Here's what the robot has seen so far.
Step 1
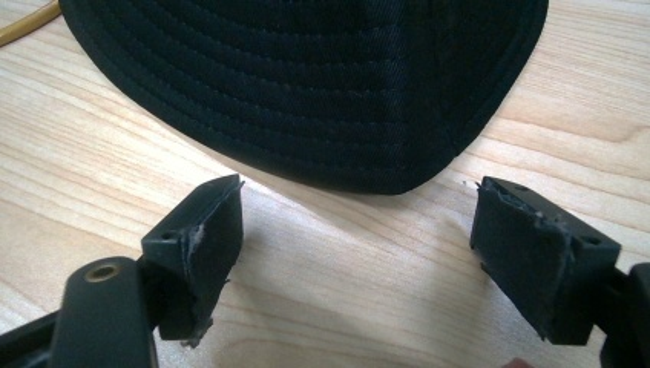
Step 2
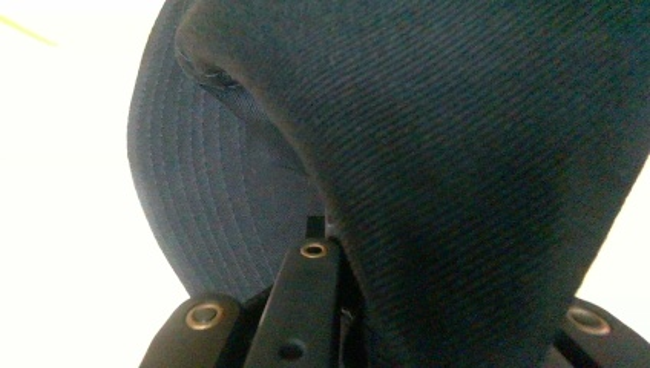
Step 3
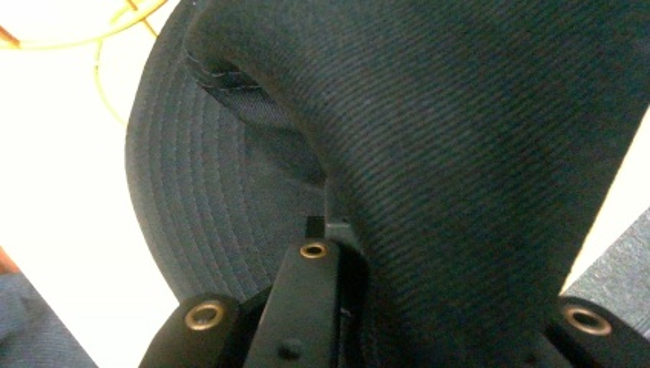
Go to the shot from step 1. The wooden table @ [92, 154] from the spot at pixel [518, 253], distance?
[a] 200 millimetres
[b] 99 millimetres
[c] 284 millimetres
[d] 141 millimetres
[d] 141 millimetres
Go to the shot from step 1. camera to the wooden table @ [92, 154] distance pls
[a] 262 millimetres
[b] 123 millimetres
[b] 123 millimetres
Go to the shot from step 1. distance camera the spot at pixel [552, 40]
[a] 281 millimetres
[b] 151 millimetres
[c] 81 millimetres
[b] 151 millimetres
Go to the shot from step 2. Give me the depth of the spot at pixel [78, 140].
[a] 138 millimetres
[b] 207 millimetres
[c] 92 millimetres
[b] 207 millimetres
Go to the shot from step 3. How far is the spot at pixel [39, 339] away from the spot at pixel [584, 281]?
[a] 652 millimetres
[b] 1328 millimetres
[b] 1328 millimetres
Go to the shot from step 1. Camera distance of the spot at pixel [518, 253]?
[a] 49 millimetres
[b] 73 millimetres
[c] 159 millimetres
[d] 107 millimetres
[b] 73 millimetres
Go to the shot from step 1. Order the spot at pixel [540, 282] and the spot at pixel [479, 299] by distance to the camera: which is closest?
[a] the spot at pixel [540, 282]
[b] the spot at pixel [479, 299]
[a] the spot at pixel [540, 282]
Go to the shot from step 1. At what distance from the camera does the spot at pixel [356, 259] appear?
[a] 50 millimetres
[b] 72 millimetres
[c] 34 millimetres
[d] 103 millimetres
[d] 103 millimetres
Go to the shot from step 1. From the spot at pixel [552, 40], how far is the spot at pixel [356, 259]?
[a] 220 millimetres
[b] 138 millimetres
[b] 138 millimetres
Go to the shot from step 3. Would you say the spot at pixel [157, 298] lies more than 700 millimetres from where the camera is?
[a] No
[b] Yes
[a] No
